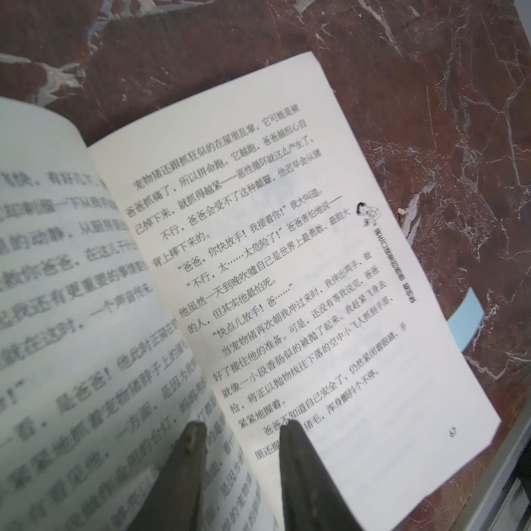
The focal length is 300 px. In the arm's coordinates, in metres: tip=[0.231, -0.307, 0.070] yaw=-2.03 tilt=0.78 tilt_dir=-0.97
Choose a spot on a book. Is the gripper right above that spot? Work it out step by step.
Book: at (66, 297)
Spot straight below the gripper: (190, 394)
Offset right in the image ≈ -0.054 m
Offset up in the image ≈ 0.039 m
Image right, in the arm's axes = (cos(yaw), sin(yaw)) = (cos(-2.03), sin(-2.03)) = (-0.443, -0.896)
Image up, in the arm's axes = (-sin(yaw), cos(yaw)) = (0.896, -0.443)
Move = offset right × image right + offset up × image up = -0.054 × (-0.443, -0.896) + 0.039 × (0.896, -0.443) = (0.059, 0.031) m
New position = tip + move = (0.231, -0.307) + (0.059, 0.031) = (0.290, -0.276) m
Length of the move = √(0.059² + 0.031²) = 0.067 m
Lined up (within 0.02 m)? 0.067 ≥ 0.02, so no
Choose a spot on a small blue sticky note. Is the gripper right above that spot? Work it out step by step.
Small blue sticky note: at (464, 321)
Spot straight below the gripper: (190, 394)
Offset right in the image ≈ 0.228 m
Offset up in the image ≈ 0.033 m
Image right, in the arm's axes = (cos(yaw), sin(yaw)) = (cos(-2.03), sin(-2.03)) = (-0.443, -0.896)
Image up, in the arm's axes = (-sin(yaw), cos(yaw)) = (0.896, -0.443)
Move = offset right × image right + offset up × image up = 0.228 × (-0.443, -0.896) + 0.033 × (0.896, -0.443) = (-0.071, -0.219) m
New position = tip + move = (0.231, -0.307) + (-0.071, -0.219) = (0.160, -0.526) m
Length of the move = √((-0.071)² + (-0.219)²) = 0.230 m
Lined up (within 0.02 m)? 0.230 ≥ 0.02, so no
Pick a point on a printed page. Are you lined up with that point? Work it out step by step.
Printed page: at (13, 388)
Spot straight below the gripper: (190, 394)
Offset right in the image ≈ -0.063 m
Offset up in the image ≈ 0.015 m
Image right, in the arm's axes = (cos(yaw), sin(yaw)) = (cos(-2.03), sin(-2.03)) = (-0.443, -0.896)
Image up, in the arm's axes = (-sin(yaw), cos(yaw)) = (0.896, -0.443)
Move = offset right × image right + offset up × image up = -0.063 × (-0.443, -0.896) + 0.015 × (0.896, -0.443) = (0.041, 0.050) m
New position = tip + move = (0.231, -0.307) + (0.041, 0.050) = (0.272, -0.257) m
Length of the move = √(0.041² + 0.050²) = 0.065 m
Lined up (within 0.02 m)? 0.065 ≥ 0.02, so no
